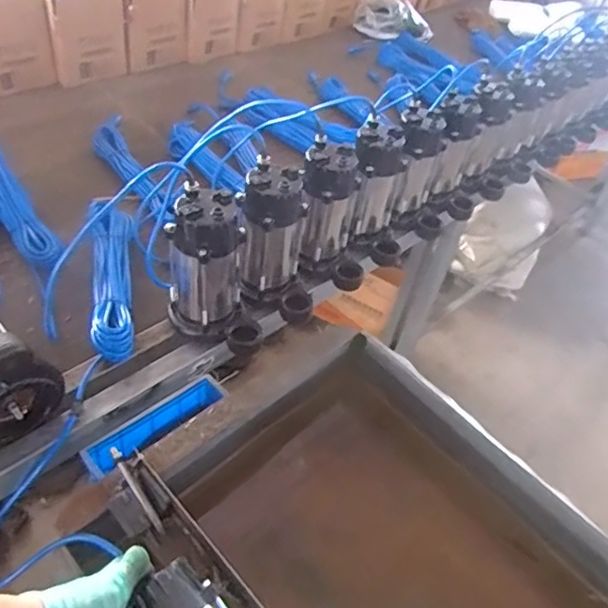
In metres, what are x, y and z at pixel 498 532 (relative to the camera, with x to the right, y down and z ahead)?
(0.307, 0.359, 0.897)

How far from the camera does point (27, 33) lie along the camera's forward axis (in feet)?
4.190

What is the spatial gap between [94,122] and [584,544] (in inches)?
57.32

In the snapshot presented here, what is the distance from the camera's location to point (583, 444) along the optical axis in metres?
1.935

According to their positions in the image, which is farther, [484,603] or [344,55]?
[344,55]

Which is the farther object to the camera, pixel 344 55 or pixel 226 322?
pixel 344 55

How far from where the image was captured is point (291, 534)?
1013 millimetres

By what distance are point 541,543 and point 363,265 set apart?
0.569 meters

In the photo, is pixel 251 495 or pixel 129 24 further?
pixel 129 24

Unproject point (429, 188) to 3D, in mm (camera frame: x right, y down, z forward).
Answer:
(265, -245, 1183)

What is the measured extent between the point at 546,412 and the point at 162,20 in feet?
5.761

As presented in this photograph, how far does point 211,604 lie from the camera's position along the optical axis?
601 millimetres

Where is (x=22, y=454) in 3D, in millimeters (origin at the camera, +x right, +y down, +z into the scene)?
(-366, 196, 758)

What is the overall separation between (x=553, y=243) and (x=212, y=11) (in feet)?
5.747

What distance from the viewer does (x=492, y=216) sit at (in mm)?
2314

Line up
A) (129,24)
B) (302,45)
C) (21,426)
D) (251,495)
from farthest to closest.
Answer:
1. (302,45)
2. (129,24)
3. (251,495)
4. (21,426)

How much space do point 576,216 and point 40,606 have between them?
2501mm

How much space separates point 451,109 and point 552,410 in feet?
4.352

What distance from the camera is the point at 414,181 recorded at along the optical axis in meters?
1.138

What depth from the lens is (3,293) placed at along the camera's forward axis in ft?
2.980

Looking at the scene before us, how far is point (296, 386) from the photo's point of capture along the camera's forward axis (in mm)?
924

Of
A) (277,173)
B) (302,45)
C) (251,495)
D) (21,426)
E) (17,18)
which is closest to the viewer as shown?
(21,426)

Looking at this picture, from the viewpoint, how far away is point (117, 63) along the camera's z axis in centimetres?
145.1
